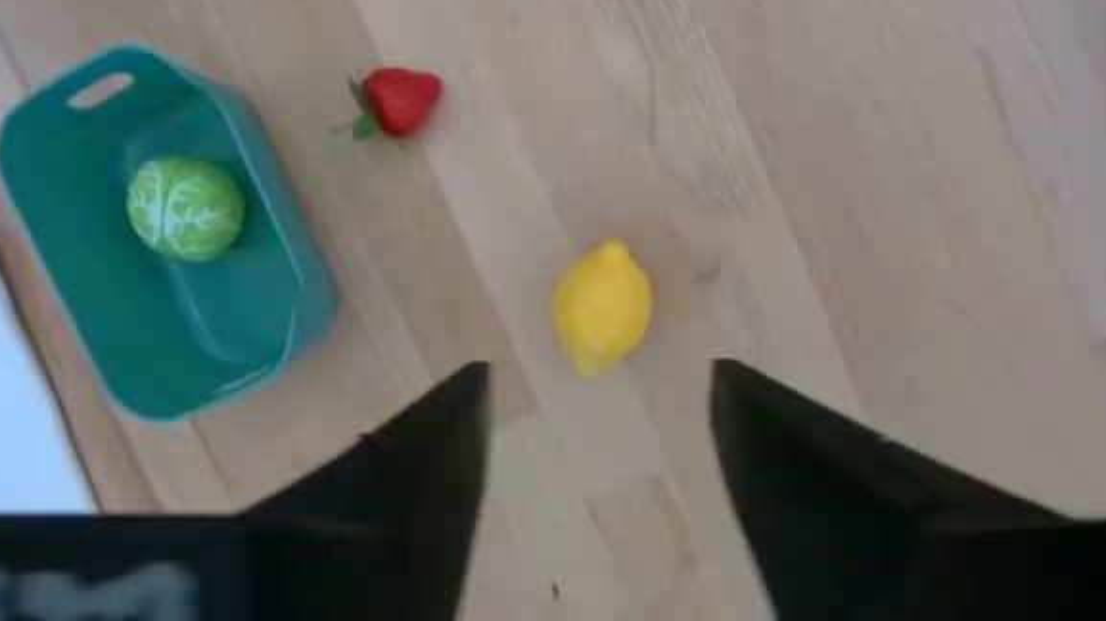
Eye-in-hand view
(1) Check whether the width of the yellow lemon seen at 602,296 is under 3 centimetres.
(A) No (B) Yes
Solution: A
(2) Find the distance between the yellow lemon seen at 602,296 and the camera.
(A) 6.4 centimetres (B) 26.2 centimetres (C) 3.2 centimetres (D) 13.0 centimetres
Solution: B
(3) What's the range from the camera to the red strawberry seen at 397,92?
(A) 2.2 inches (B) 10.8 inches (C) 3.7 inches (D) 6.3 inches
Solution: B
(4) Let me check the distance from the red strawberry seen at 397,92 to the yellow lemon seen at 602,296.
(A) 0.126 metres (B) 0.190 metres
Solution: A
